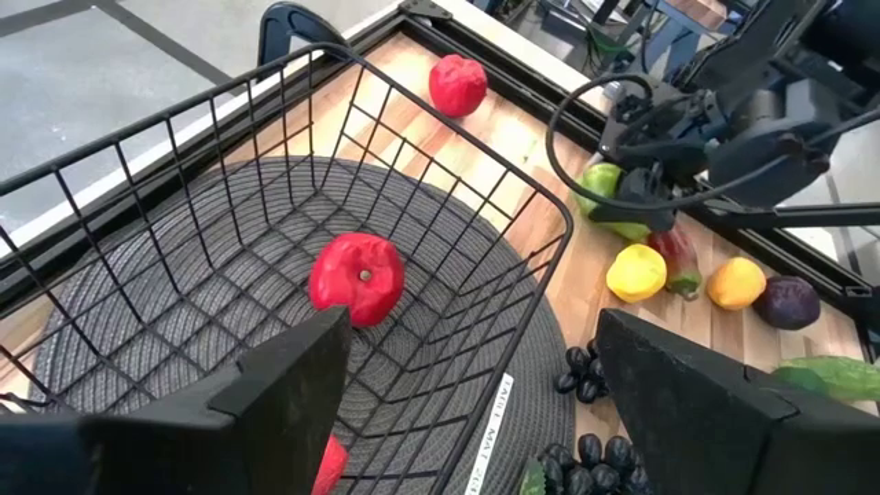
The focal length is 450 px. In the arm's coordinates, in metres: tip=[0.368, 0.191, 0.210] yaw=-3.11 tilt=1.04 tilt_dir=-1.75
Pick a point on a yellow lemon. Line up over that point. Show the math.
Yellow lemon: pixel (635, 270)
Going straight down, the gripper lands at: (341, 486)
Error right in the picture ≈ 0.254 m
Error up in the picture ≈ 0.200 m
Picture right, in the arm's axes = (cos(yaw), sin(yaw)) = (cos(-3.11), sin(-3.11)) = (-1.000, -0.032)
Picture up, in the arm's axes = (-sin(yaw), cos(yaw)) = (0.032, -1.000)
Move = error right * picture right + error up * picture up = 0.254 * (-1.000, -0.032) + 0.200 * (0.032, -1.000) = (-0.248, -0.208) m
Goal = tip + move = (0.368, 0.191) + (-0.248, -0.208) = (0.120, -0.017) m
Distance to move = sqrt((-0.248)^2 + (-0.208)^2) = 0.324 m
Already lined up (within 0.02 m)? 0.324 >= 0.02, so no
